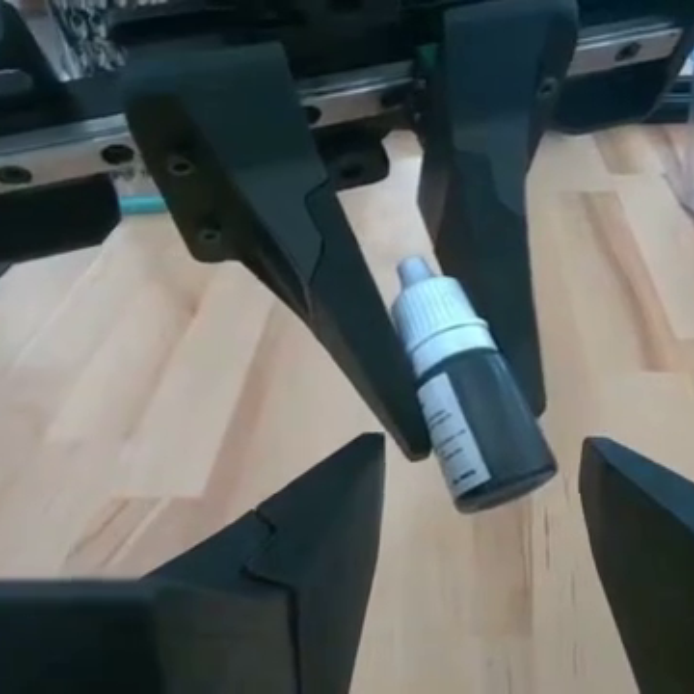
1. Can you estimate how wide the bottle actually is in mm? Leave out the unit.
16
